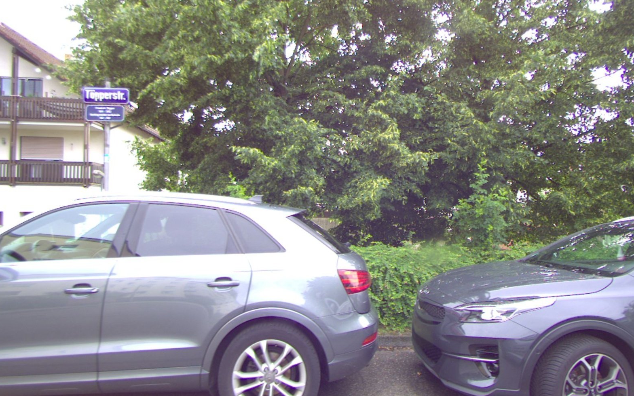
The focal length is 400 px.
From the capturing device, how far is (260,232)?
9.75ft

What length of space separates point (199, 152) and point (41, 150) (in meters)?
14.1

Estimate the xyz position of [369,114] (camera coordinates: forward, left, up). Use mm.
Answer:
(6619, -882, 1335)

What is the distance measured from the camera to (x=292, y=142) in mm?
5508

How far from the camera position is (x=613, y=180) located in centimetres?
680

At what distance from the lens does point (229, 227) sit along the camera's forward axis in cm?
287

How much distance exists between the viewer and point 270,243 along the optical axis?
3015mm

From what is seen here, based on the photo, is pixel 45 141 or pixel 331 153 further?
pixel 45 141

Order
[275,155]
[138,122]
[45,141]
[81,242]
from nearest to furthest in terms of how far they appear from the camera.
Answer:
[81,242], [275,155], [138,122], [45,141]

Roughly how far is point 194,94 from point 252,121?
3.01 feet

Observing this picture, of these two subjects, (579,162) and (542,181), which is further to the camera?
(542,181)

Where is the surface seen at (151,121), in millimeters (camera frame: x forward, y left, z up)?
(8283, 3408, 1526)

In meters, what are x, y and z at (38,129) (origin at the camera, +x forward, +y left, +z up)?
(19.69, 13.50, 3.19)

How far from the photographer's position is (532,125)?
724 cm

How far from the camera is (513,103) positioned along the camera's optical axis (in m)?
5.88

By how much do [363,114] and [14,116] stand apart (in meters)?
18.5

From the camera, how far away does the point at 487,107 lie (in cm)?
733

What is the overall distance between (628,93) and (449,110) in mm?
4410

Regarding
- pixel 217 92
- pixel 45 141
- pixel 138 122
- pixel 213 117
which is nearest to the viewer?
pixel 217 92

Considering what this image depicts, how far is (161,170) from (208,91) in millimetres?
5413

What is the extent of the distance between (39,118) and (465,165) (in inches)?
765

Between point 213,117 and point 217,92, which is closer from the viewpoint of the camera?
point 217,92

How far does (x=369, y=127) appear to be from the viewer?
6.59m
